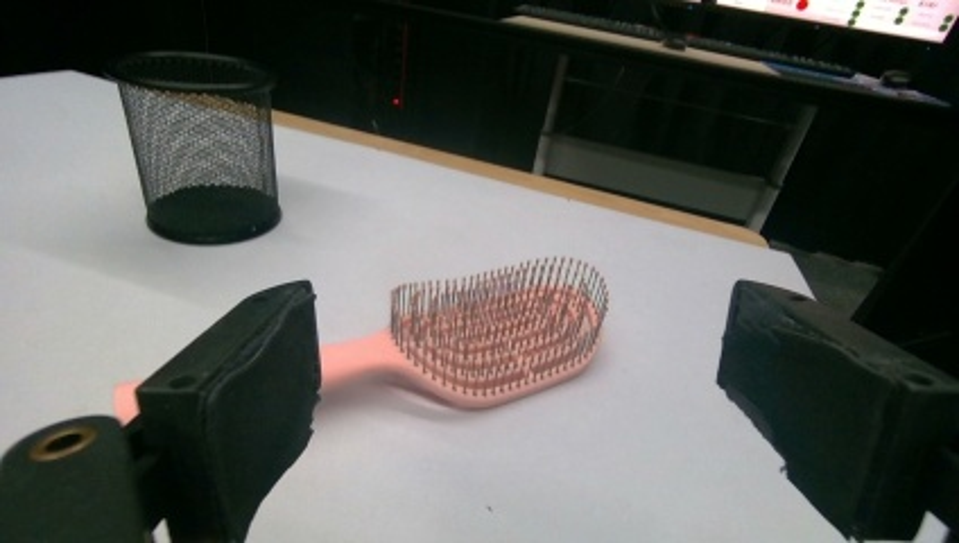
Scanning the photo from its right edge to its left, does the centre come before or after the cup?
before
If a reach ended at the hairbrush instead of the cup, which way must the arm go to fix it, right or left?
left
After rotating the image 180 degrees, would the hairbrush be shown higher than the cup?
yes
